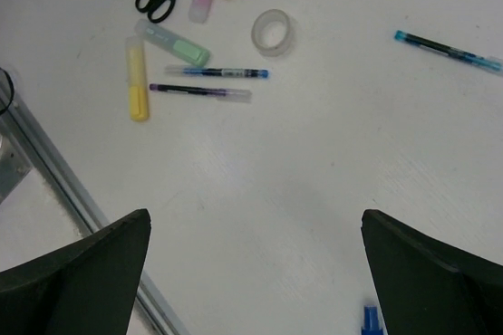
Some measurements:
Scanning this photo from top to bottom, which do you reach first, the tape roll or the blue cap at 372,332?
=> the tape roll
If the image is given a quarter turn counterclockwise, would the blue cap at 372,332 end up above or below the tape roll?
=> above
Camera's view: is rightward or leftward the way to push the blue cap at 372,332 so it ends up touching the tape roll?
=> leftward
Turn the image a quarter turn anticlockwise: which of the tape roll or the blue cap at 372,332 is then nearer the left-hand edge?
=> the tape roll
